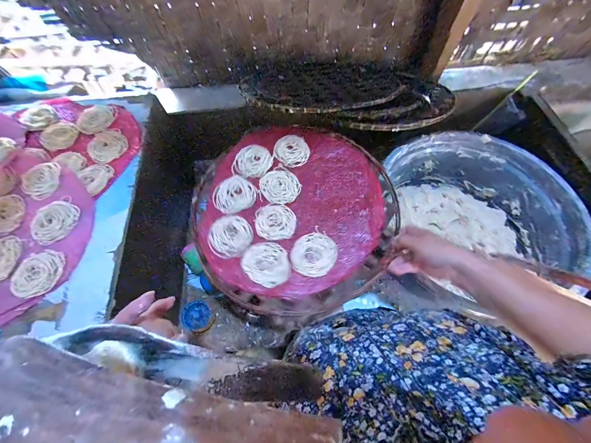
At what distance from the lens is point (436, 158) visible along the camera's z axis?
2.120 ft

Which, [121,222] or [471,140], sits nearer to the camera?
[121,222]

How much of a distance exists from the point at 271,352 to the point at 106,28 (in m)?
0.89

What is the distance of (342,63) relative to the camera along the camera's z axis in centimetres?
74.0

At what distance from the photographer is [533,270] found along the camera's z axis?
44.8 cm

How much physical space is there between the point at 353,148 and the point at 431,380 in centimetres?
41.9

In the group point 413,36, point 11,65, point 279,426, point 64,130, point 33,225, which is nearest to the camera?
point 279,426

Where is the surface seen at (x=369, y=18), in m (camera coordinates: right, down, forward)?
(0.192, -0.532, 0.654)

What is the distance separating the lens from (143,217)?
458mm

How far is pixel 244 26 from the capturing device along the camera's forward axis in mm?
642

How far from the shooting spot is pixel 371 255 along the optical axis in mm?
430

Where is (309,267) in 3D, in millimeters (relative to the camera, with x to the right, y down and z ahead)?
(24, 77, 424)

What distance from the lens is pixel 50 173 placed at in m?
0.47

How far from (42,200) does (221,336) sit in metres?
0.43

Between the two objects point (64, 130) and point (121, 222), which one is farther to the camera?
point (64, 130)

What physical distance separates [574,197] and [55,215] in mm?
985

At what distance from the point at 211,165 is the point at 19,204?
1.104 feet

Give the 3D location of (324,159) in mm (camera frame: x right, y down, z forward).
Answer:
(59, -129, 521)

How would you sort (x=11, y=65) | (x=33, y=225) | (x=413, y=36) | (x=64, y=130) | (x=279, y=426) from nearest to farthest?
(x=279, y=426) → (x=33, y=225) → (x=64, y=130) → (x=413, y=36) → (x=11, y=65)

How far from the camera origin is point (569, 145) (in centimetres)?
59.4

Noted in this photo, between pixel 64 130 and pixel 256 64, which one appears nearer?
pixel 64 130

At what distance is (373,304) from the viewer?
59.2 cm

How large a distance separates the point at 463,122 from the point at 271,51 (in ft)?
2.05
